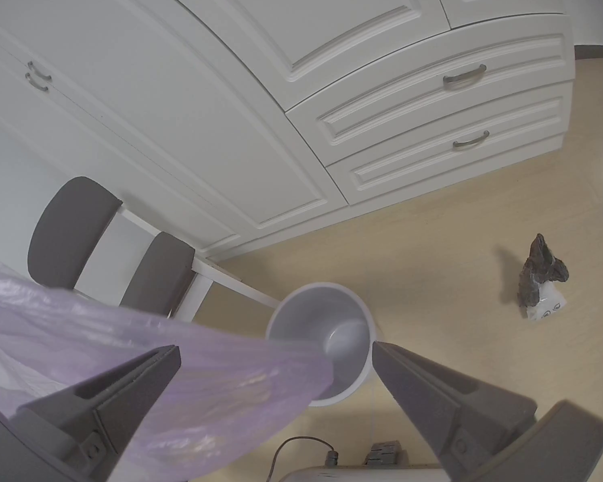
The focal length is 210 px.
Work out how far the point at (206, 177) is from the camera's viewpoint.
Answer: 23.0 inches
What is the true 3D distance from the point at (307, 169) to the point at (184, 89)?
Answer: 14.7 inches
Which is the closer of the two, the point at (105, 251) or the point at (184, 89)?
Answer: the point at (184, 89)
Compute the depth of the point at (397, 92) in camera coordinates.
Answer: 14.6 inches
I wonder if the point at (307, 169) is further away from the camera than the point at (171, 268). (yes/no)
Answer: yes
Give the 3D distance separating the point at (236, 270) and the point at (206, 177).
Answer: 20.6 inches
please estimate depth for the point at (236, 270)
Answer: 38.6 inches
